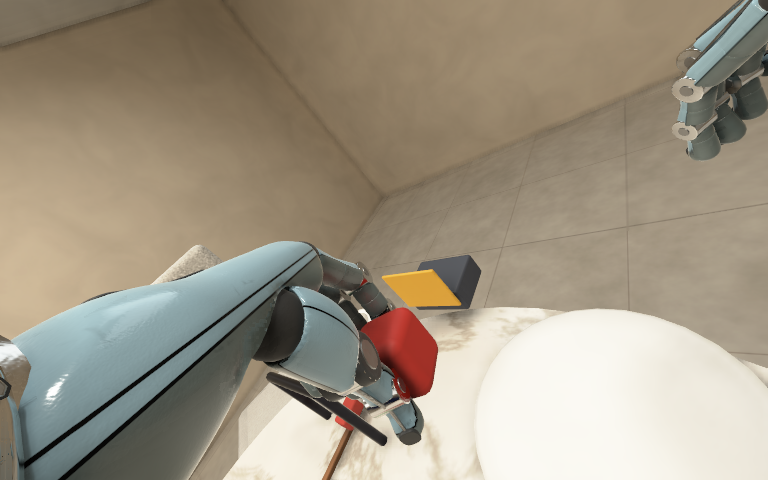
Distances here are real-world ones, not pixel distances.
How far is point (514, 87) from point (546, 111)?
1.029ft

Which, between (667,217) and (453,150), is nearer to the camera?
(667,217)

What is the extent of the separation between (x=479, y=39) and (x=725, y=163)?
1.659 metres

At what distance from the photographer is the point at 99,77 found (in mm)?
2210

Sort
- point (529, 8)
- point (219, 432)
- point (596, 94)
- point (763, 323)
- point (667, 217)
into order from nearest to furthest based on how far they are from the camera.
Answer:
point (763, 323)
point (667, 217)
point (529, 8)
point (596, 94)
point (219, 432)

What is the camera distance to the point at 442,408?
1.498 feet

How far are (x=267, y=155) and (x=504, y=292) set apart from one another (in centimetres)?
248.6

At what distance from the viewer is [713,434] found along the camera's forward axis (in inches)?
10.17

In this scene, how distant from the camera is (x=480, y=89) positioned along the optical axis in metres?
2.489

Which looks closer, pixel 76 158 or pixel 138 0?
pixel 76 158

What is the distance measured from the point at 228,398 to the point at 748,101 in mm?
326

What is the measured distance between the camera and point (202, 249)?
1.157 metres

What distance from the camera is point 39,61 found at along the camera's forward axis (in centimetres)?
201.5

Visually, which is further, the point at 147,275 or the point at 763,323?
the point at 147,275

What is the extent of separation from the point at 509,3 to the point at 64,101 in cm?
304.0

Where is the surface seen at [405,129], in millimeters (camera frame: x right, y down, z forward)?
(215, -1103, 3067)

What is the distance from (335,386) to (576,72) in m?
2.717

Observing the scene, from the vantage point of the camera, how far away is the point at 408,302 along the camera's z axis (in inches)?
22.97

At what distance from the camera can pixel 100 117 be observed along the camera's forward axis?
2.175 meters

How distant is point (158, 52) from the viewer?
8.181ft

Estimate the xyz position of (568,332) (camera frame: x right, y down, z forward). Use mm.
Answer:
(238, 119, 396)

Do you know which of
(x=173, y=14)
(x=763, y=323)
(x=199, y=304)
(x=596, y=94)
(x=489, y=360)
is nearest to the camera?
(x=199, y=304)

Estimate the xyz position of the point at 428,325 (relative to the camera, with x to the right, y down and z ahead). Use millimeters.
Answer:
(87, 167, 601)
